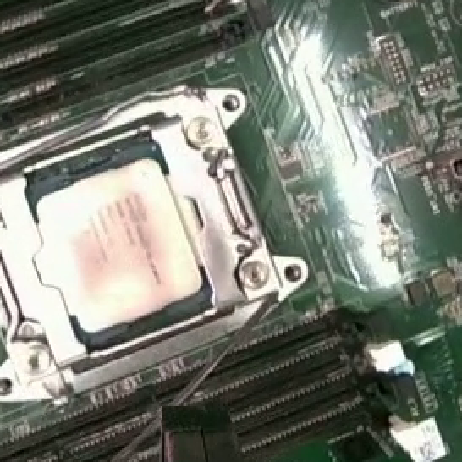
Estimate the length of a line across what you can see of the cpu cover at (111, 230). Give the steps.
Real size ≈ 7.3 cm
Edge pixels: (75, 135), (161, 361)
Apparent size = sqrt((161 - 75)^2 + (361 - 135)^2) = 242 px
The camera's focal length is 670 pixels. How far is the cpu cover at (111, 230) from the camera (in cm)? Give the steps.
Distance = focal length * real size / apparent size = 670 * 7.3 / 242 = 20.2 cm
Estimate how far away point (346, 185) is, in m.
0.21
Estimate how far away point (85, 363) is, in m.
0.20
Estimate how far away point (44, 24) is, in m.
0.20
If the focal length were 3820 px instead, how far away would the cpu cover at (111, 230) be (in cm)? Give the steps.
Distance = focal length * real size / apparent size = 3820 * 7.3 / 242 = 115.2 cm
